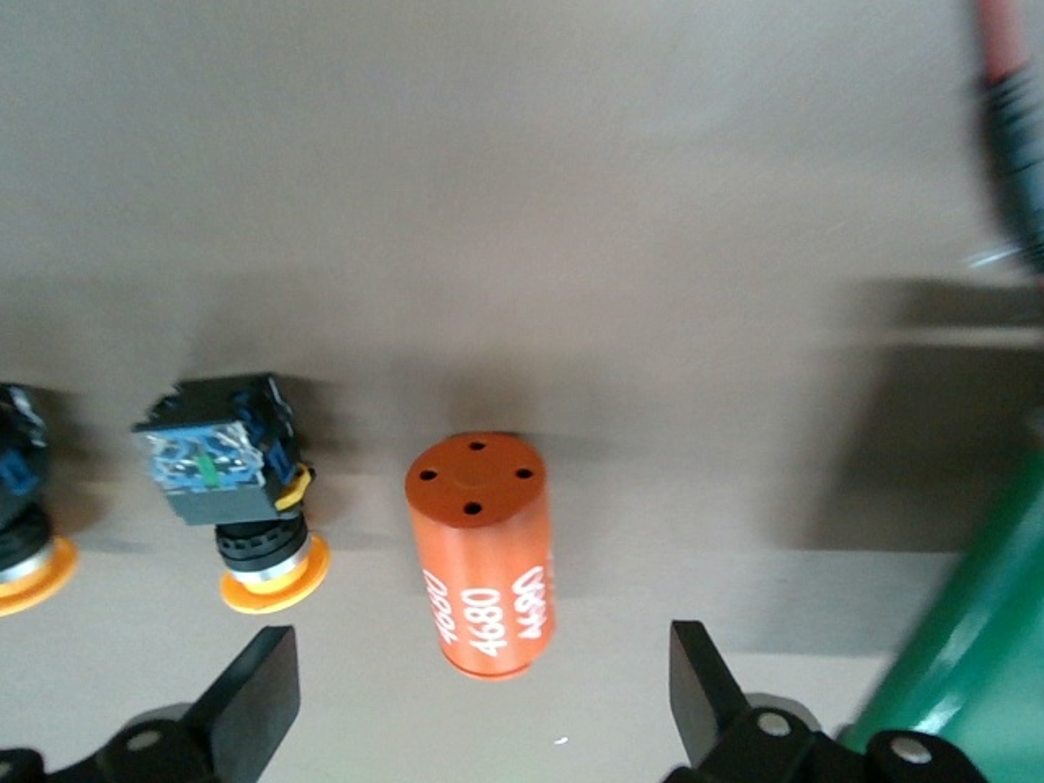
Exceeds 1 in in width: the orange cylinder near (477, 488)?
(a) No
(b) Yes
(b)
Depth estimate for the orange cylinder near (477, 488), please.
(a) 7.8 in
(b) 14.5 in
(a)
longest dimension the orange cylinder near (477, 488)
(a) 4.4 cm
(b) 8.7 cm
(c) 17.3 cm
(b)
